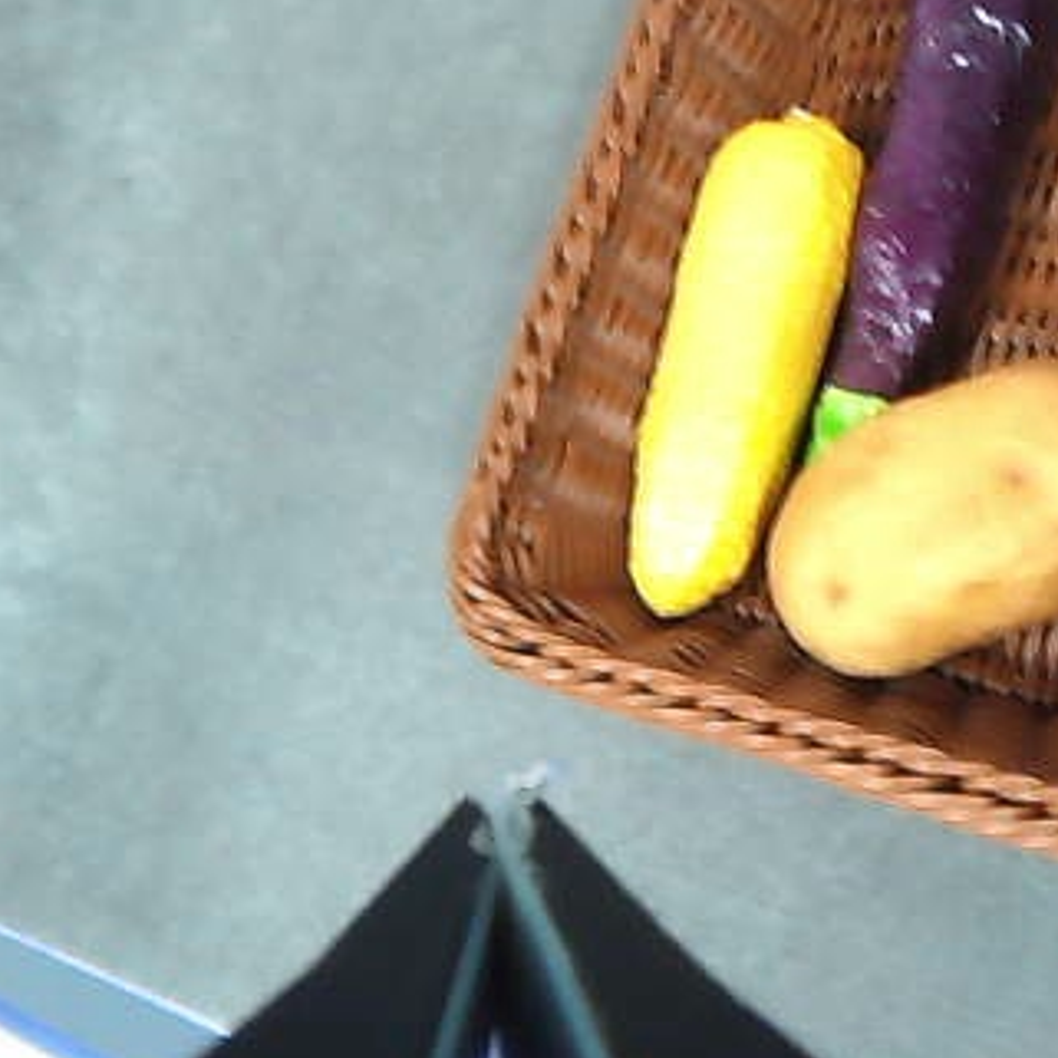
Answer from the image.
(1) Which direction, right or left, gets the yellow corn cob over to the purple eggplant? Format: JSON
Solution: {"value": "right"}
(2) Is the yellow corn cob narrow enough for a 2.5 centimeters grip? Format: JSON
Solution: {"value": false}
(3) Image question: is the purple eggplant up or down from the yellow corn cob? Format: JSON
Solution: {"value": "up"}
